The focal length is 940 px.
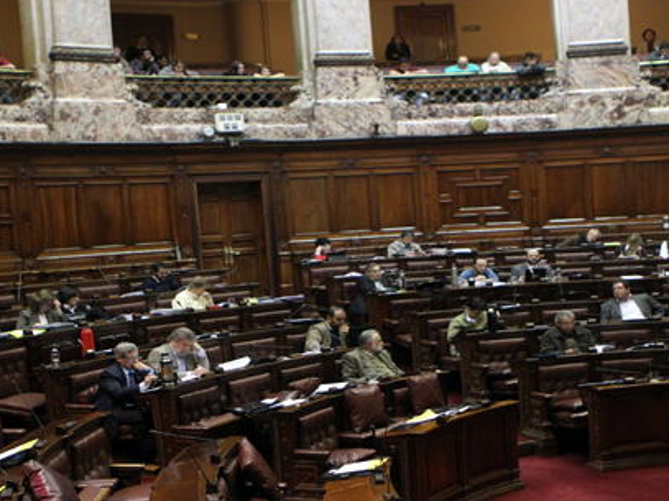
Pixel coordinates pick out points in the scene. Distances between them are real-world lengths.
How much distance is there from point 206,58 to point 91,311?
9.83 metres

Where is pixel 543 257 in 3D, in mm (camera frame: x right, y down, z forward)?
(3030, 97, 13773)

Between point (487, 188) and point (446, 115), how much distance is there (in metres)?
1.42

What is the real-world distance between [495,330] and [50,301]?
15.1ft

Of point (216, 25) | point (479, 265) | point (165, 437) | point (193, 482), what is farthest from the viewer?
point (216, 25)

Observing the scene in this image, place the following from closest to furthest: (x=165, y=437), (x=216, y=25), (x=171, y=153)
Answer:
(x=165, y=437) → (x=171, y=153) → (x=216, y=25)

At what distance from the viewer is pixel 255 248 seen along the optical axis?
15.4 meters

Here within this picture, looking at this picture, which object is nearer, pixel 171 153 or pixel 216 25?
pixel 171 153

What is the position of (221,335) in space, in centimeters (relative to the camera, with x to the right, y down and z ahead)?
(-110, 83, 906)

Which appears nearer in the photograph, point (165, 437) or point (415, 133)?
point (165, 437)

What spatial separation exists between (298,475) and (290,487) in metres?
0.11

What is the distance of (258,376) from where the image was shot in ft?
26.3

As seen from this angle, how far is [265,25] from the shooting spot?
19.0m

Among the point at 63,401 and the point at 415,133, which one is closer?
the point at 63,401

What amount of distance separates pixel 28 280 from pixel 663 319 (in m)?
8.40

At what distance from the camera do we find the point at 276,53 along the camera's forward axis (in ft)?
62.8

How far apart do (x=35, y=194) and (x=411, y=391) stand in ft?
25.3

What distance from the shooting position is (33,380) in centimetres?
862

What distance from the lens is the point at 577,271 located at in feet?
41.3

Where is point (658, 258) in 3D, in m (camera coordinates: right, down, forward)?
(4.29, 0.11, 12.62)

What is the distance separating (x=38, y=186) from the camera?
1358 cm

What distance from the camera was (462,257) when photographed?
13.9 meters

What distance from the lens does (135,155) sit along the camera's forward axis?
1428cm
